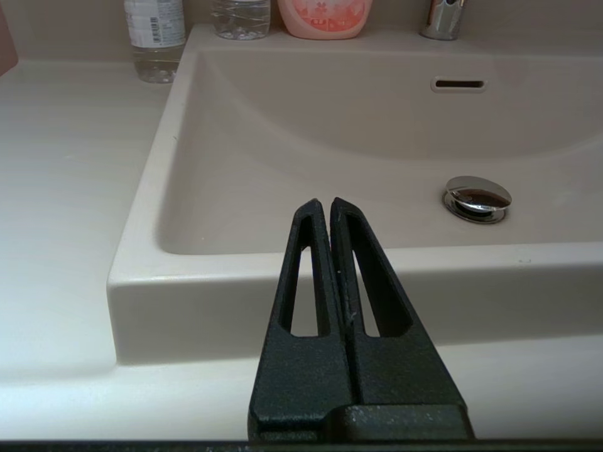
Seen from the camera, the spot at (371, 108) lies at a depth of 46.2 cm.
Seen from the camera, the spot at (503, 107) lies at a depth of 48.2 cm.
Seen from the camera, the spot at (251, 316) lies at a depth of 17.7 cm.
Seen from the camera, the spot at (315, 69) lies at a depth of 43.8 cm.
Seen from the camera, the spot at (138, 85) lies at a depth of 45.0 cm.
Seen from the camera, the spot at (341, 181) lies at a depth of 43.4 cm.
